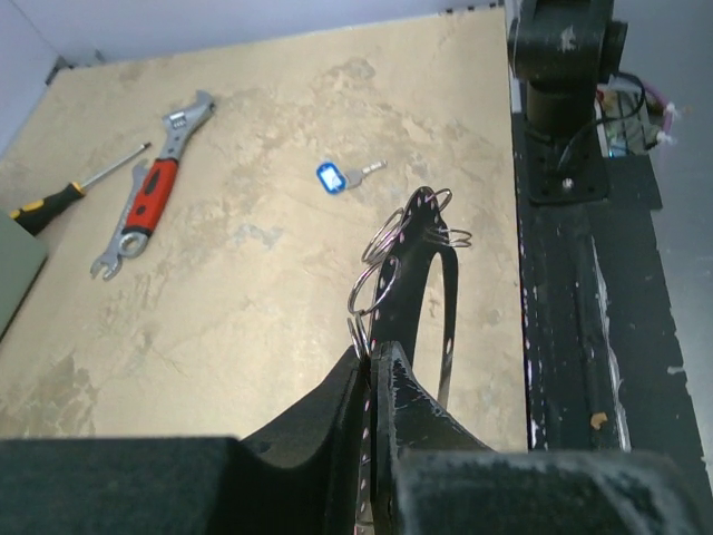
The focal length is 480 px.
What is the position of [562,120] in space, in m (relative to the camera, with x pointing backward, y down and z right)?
(-0.434, -0.137, 0.193)

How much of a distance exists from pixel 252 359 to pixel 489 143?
1.048 feet

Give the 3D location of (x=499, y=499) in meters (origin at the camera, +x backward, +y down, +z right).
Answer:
(-0.031, 0.015, 0.010)

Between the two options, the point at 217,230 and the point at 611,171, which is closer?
the point at 611,171

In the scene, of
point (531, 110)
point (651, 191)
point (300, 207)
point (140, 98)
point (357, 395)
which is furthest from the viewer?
point (140, 98)

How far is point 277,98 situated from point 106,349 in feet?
1.172

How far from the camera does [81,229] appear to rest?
59.4cm

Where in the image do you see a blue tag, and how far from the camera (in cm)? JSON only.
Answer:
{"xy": [333, 177], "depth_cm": 52.3}

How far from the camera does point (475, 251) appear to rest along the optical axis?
43.2 cm

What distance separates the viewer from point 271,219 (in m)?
0.521

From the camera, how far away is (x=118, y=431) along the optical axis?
438mm

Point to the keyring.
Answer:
(396, 227)

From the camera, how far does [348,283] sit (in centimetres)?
45.2

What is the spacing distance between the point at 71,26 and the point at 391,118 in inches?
23.57

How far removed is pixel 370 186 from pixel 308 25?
0.363m

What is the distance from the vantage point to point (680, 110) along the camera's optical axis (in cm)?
44.1

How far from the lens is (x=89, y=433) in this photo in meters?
0.446

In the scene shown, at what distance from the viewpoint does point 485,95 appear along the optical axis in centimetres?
53.3

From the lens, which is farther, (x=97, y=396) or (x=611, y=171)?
(x=97, y=396)
